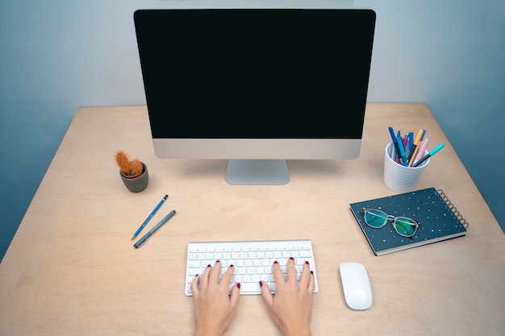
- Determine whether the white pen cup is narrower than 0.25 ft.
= nope
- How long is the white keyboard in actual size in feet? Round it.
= 1
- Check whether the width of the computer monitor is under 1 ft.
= nope
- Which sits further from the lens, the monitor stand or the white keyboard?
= monitor stand
